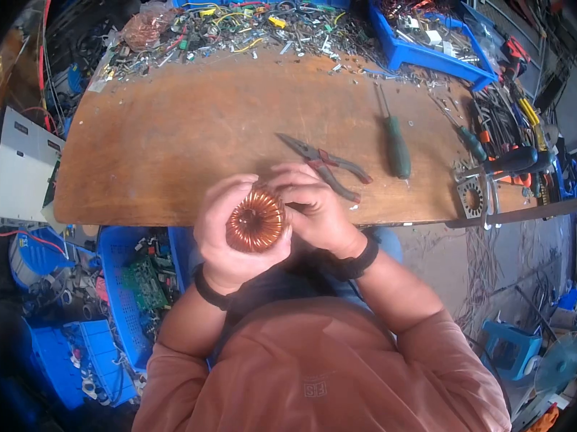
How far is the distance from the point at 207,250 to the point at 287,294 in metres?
0.318

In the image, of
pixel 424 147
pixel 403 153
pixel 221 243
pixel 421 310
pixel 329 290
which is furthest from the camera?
pixel 329 290

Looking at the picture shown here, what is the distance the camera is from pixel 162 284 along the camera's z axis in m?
0.757

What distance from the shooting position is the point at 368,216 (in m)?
0.330

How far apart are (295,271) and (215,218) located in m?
0.362

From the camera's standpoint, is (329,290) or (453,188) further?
(329,290)

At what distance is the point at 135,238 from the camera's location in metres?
0.980

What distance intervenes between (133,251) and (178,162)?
823mm

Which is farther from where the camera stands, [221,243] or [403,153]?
[403,153]

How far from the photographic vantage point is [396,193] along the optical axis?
333 millimetres

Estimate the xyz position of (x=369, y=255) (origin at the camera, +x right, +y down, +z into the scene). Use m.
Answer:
(0.108, 0.054, 0.281)

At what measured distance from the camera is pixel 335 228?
0.260 meters

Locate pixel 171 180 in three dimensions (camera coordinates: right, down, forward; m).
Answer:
(-0.188, -0.055, 0.319)

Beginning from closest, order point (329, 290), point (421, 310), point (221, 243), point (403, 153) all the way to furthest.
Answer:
point (221, 243) → point (421, 310) → point (403, 153) → point (329, 290)

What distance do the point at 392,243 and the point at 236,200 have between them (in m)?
0.500

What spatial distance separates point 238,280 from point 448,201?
37.7 cm

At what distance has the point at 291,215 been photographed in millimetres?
264

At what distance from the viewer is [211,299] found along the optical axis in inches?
9.53

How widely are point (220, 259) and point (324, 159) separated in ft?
0.696

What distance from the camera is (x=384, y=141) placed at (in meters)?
0.337

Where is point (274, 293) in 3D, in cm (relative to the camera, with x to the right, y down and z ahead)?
(-3.1, 16.7, 45.8)

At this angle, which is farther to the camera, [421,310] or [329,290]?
[329,290]

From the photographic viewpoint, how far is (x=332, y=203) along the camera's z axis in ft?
0.833
